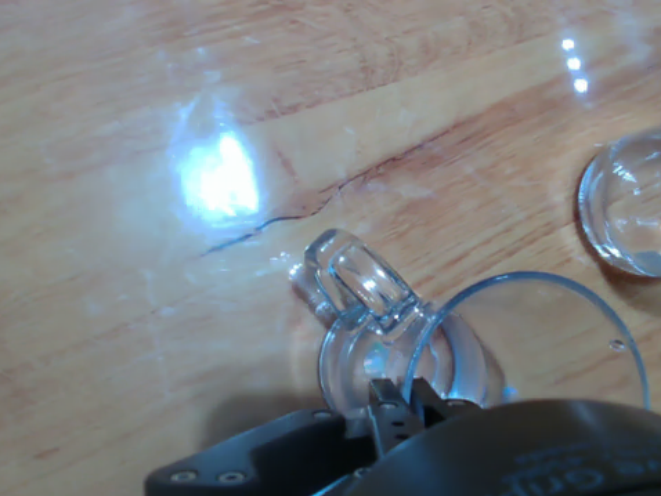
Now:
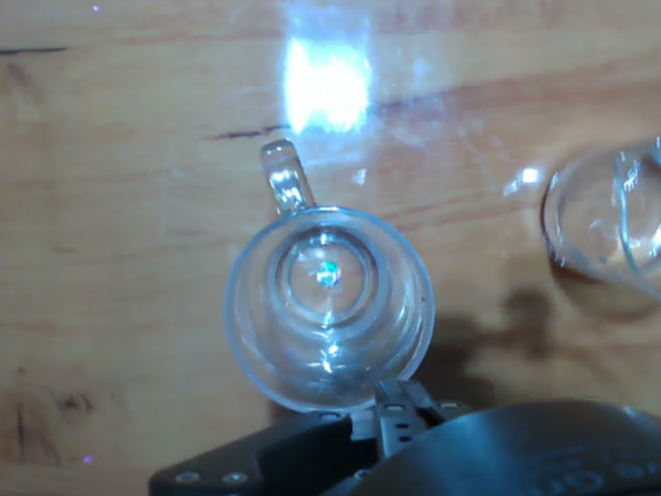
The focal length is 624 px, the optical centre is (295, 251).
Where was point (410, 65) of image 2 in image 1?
[393, 117]
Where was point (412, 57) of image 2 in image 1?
[394, 108]
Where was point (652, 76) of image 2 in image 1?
[634, 61]
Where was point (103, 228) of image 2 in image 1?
[90, 408]
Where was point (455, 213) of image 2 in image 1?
[493, 258]
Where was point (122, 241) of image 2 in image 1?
[119, 416]
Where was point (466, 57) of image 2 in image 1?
[448, 90]
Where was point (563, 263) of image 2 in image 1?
[620, 276]
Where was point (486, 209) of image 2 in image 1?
[522, 243]
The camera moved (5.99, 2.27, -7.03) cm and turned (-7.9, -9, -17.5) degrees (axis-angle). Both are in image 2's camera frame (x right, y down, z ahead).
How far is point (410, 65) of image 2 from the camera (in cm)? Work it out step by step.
In image 1: (393, 117)
Lens distortion: small
With the camera's turn undone = (393, 117) rotated by (7.9, 9, 17.5) degrees = (554, 72)
Disparity in x = 554 - 410 = 144 px
Pixels from centre = 554 - 295 = 259 px
Depth = (focal length · move right - pixels from centre · move ahead) / disparity = (624 · 5.99 - 259 · (-7.03)) / 144 = (3737.76 - (-1820.77)) / 144 = 5558.53 / 144 = 38.6 cm
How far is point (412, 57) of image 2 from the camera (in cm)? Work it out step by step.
In image 1: (394, 108)
Lens distortion: small
With the camera's turn undone = (394, 108) rotated by (7.9, 9, 17.5) degrees = (559, 62)
Disparity in x = 559 - 412 = 147 px
Pixels from centre = 559 - 295 = 264 px
Depth = (focal length · move right - pixels from centre · move ahead) / disparity = (624 · 5.99 - 264 · (-7.03)) / 147 = (3737.76 - (-1855.92)) / 147 = 5593.68 / 147 = 38.1 cm
